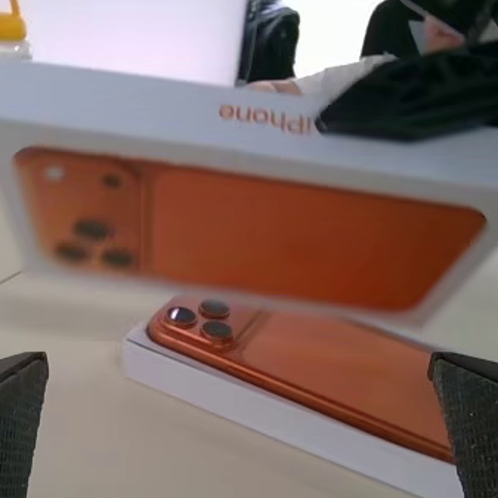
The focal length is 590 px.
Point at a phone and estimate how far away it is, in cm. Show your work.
Location: (181, 225)
Edge pixels: (24, 203), (454, 262)
Apparent size = sqrt((454 - 24)**2 + (262 - 203)**2) = 434 px
True size ~ 15.2 cm
Depth = focal length * true size / apparent size = 590 * 15.2 / 434 = 20.7 cm
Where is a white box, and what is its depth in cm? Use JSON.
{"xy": [223, 178], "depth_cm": 18.2}
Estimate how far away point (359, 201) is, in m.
0.183
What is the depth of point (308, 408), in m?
0.249
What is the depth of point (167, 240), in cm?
21.3
